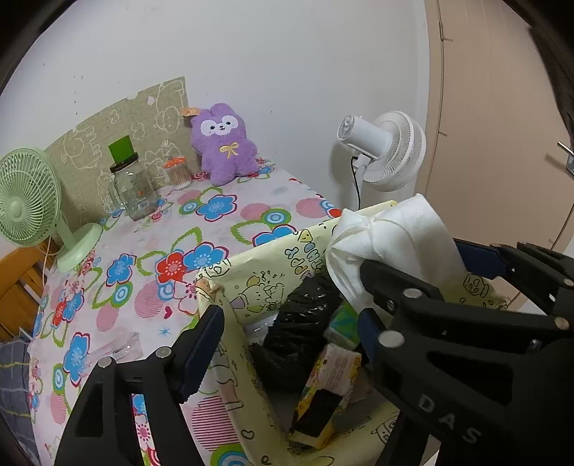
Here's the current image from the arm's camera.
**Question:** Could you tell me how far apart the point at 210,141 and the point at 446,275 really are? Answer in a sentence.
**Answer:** I get 497 millimetres.

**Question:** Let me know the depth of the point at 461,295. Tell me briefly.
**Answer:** Estimated at 141 millimetres.

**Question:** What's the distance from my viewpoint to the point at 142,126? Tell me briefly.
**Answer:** 400 millimetres, roughly.

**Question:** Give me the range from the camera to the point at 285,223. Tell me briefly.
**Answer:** About 347 millimetres.

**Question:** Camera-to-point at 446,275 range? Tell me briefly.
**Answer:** 113 millimetres from the camera.

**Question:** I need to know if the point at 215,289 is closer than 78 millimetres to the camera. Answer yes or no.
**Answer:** no

